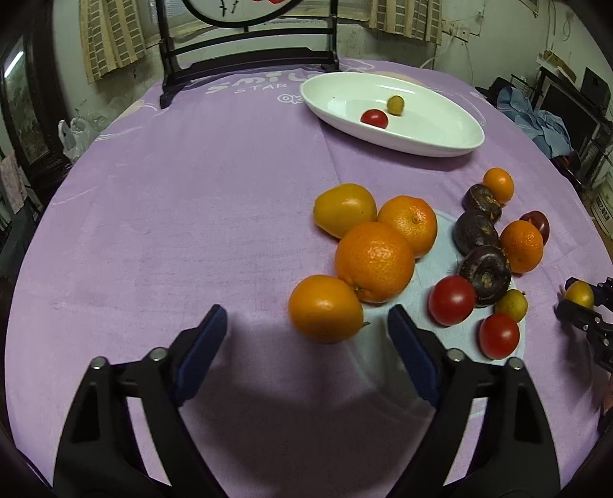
the depth at the small orange near (x=326, y=308)?
Answer: Approximately 10.5 centimetres.
At what distance from the camera does the purple tablecloth near (x=192, y=215) appear?
Answer: That's 17.2 centimetres.
Quick one: depth of the spot at (x=321, y=445)?
Answer: Somewhere near 8.8 centimetres.
Hey, which is nearer the camera, the spot at (x=455, y=356) or the spot at (x=212, y=413)?
Answer: The spot at (x=455, y=356) sits closer.
Which is the closer of the two, the spot at (x=388, y=344) or the spot at (x=346, y=113)?
Answer: It's the spot at (x=388, y=344).
In this picture, how far from the camera is the spot at (x=119, y=248)?
Answer: About 15.2 centimetres.
From the camera's point of view, is the spot at (x=370, y=206) more than 8 centimetres away? True or false?
Answer: true
